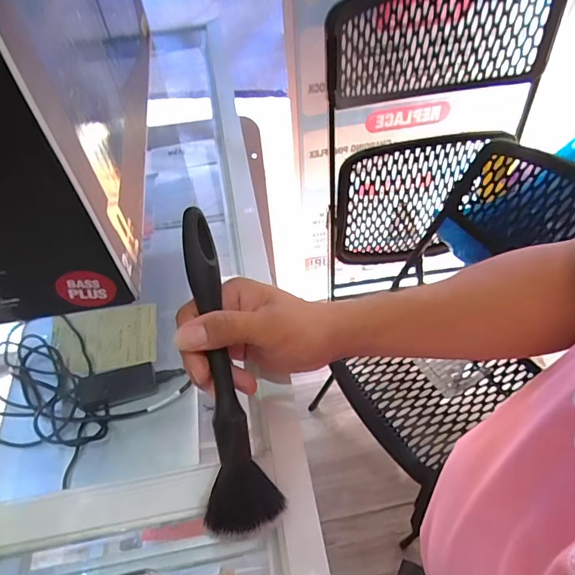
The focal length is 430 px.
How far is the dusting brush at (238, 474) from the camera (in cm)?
28.7
